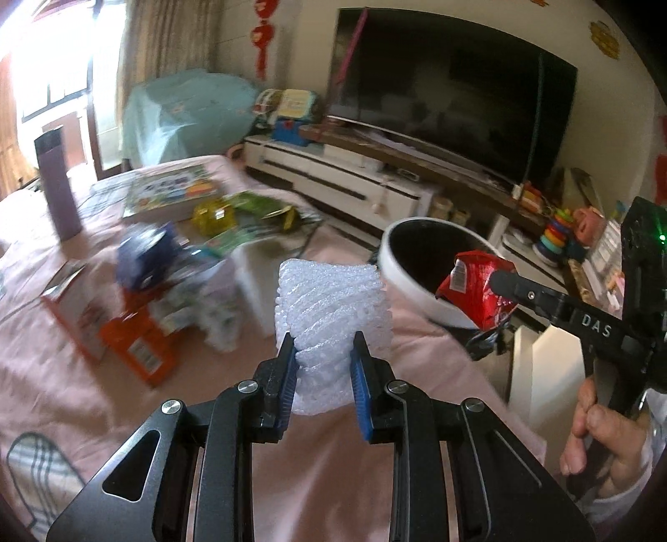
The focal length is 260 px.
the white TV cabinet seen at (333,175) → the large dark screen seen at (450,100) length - 70.0 centimeters
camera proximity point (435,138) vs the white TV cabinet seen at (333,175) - point (435,138)
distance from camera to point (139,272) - 16.8 centimeters
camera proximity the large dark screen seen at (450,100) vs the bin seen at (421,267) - the bin
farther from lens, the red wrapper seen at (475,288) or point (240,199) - point (240,199)
